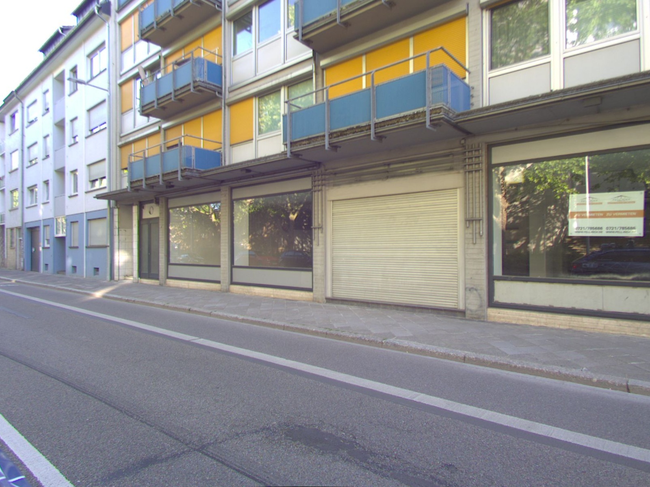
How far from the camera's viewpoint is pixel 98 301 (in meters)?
12.8

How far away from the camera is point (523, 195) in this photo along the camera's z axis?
40.6ft

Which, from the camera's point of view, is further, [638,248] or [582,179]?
[638,248]

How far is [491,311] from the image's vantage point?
26.0 ft

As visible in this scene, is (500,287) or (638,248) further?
(638,248)

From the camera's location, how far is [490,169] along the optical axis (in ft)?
26.2

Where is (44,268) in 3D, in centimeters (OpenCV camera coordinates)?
(-1780, 153, 2490)

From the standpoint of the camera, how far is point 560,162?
7768mm

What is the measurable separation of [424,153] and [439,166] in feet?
1.77

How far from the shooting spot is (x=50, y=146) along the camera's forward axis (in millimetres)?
24158

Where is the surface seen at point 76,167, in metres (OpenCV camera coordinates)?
(-13.41, -4.00, 21.24)

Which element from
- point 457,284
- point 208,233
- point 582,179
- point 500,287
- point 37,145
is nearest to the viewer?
point 500,287

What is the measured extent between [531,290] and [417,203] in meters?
2.79

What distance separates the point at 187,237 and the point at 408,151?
1055 centimetres

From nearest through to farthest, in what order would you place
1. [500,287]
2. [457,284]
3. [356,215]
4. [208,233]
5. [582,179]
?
[500,287] → [457,284] → [356,215] → [582,179] → [208,233]

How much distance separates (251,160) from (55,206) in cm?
1935

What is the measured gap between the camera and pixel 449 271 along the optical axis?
27.9 feet

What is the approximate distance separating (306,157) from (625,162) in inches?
250

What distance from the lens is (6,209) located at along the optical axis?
30810 mm

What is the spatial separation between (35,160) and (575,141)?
102 ft

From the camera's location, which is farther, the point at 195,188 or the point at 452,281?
the point at 195,188

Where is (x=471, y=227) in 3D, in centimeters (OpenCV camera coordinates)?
(286, -30, 812)

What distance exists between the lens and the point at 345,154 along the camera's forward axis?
31.6ft
